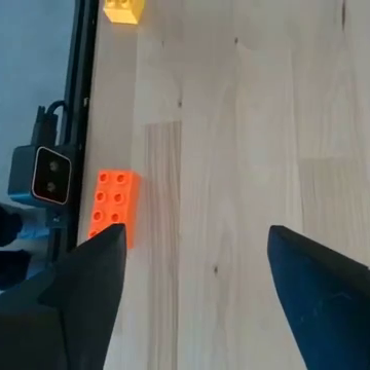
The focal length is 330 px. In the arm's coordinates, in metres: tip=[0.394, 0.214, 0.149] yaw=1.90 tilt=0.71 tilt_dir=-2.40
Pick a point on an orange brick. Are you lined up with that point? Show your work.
Orange brick: pixel (113, 201)
Going straight down, the gripper lands at: (249, 263)
Error right in the picture ≈ -0.102 m
Error up in the picture ≈ 0.050 m
Picture right, in the arm's axes = (cos(yaw), sin(yaw)) = (cos(1.90), sin(1.90)) = (-0.323, 0.946)
Picture up, in the arm's axes = (-sin(yaw), cos(yaw)) = (-0.946, -0.323)
Move = error right × picture right + error up × picture up = -0.102 × (-0.323, 0.946) + 0.050 × (-0.946, -0.323) = (-0.014, -0.113) m
Target = tip + move = (0.394, 0.214) + (-0.014, -0.113) = (0.380, 0.101) m
Distance to move = √((-0.014)² + (-0.113)²) = 0.114 m
Lined up (within 0.02 m)? 0.114 ≥ 0.02, so no
